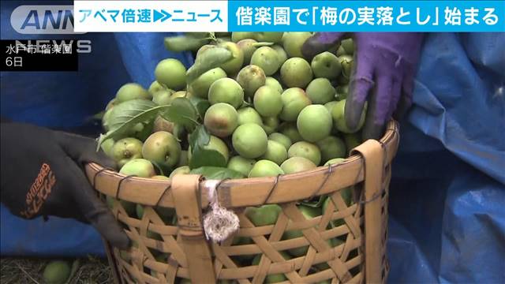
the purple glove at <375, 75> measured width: 10.6 centimeters
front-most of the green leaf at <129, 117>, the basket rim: the basket rim
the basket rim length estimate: 30.4 centimeters
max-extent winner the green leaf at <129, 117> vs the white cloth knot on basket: the green leaf
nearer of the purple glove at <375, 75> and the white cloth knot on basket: the white cloth knot on basket
